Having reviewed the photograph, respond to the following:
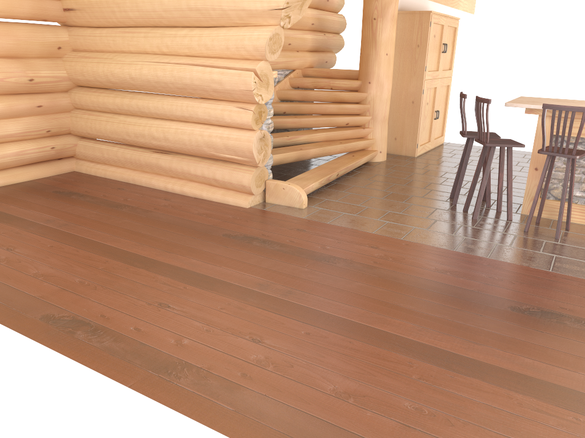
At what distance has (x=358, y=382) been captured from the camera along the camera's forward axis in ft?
9.26

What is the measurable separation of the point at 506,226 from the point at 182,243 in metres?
3.41

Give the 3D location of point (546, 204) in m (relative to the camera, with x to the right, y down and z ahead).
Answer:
(2.88, -0.17, 5.75)

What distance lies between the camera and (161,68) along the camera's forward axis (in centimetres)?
591

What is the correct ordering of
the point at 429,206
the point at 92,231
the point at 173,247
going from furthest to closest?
the point at 429,206 → the point at 92,231 → the point at 173,247

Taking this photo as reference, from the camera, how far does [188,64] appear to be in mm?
5785

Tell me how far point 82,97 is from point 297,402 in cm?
574

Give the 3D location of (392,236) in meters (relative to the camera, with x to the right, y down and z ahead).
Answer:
(1.00, 0.17, 5.07)

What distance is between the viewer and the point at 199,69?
5649 millimetres

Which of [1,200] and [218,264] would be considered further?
[1,200]

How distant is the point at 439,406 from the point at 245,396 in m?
1.02

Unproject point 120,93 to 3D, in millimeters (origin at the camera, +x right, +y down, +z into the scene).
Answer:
(-2236, -1635, 6577)

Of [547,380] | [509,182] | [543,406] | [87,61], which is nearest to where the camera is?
[543,406]

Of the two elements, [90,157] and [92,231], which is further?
[90,157]

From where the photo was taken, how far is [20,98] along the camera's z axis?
6.44m

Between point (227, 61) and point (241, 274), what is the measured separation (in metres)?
2.67

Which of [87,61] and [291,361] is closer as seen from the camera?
[291,361]

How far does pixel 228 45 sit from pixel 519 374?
14.2ft

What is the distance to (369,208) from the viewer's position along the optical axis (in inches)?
234

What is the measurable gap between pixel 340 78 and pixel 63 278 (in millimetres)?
5952

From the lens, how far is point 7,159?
6.40 metres

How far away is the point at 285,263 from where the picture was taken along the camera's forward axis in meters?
4.35

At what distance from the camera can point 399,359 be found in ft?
9.98
